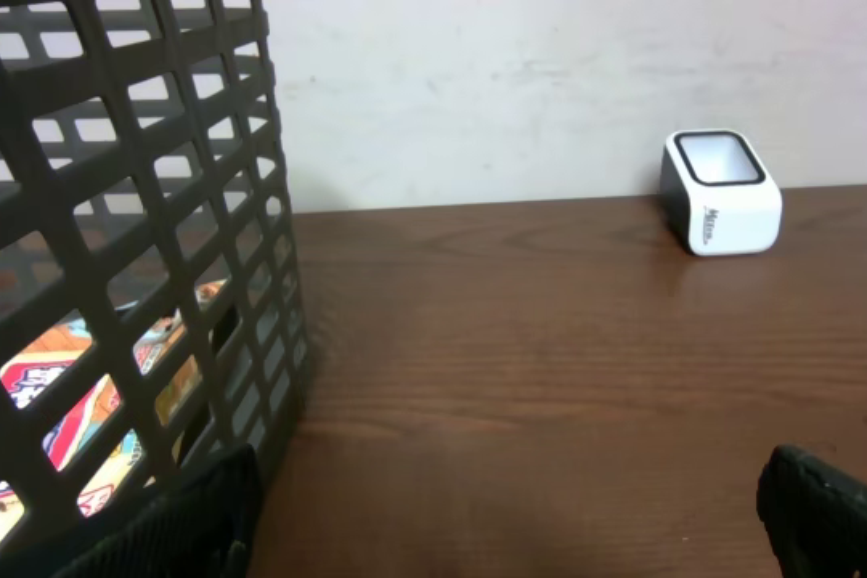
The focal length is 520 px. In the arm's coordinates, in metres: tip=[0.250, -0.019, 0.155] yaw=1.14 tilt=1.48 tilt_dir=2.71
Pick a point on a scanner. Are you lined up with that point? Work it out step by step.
Scanner: at (723, 191)
Spot straight below the gripper: below the picture
Gap right in the picture ≈ 0.191 m
Gap up in the picture ≈ 0.379 m
Picture right, in the arm's axes = (cos(yaw), sin(yaw)) = (cos(1.14), sin(1.14)) = (0.418, 0.909)
Picture up, in the arm's axes = (-sin(yaw), cos(yaw)) = (-0.909, 0.418)
Move = gap right * picture right + gap up * picture up = 0.191 * (0.418, 0.909) + 0.379 * (-0.909, 0.418) = (-0.265, 0.332) m
Goal = tip + move = (0.250, -0.019) + (-0.265, 0.332) = (-0.015, 0.313) m
Distance to move = sqrt((-0.265)^2 + 0.332^2) = 0.425 m
Lined up (within 0.02 m)? 0.425 >= 0.02, so no
